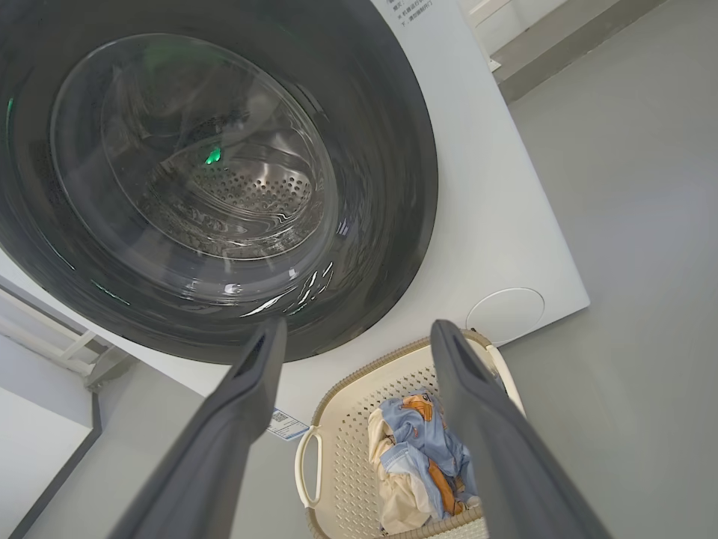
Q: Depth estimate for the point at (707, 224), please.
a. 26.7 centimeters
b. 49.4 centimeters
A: b.
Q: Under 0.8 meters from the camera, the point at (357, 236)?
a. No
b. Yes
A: b.
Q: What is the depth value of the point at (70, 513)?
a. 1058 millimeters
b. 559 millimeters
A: a.
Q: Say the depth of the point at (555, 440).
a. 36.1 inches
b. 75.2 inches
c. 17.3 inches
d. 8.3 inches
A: c.
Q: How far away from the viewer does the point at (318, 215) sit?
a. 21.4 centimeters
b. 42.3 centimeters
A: b.
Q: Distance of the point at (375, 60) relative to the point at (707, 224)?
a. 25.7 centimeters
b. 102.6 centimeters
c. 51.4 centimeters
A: c.
